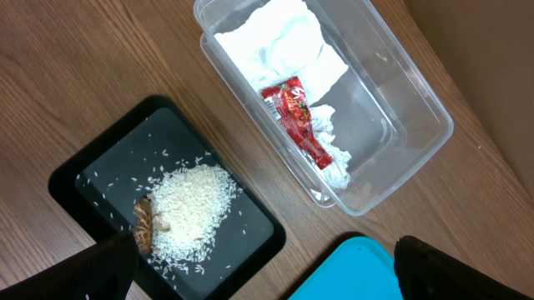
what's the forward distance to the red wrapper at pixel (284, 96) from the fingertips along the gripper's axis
roughly 0.302 metres
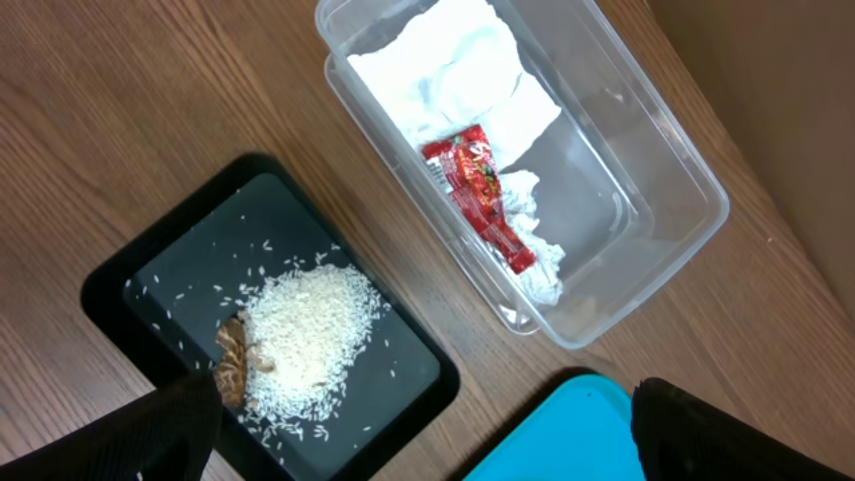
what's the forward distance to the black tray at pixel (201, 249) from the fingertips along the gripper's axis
roughly 0.262 metres
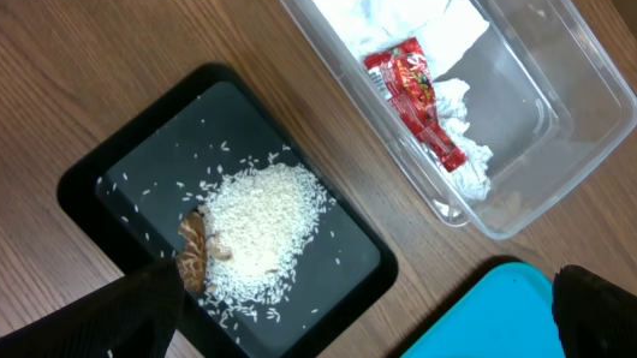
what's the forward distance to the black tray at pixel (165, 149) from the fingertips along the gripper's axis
roughly 0.262 metres
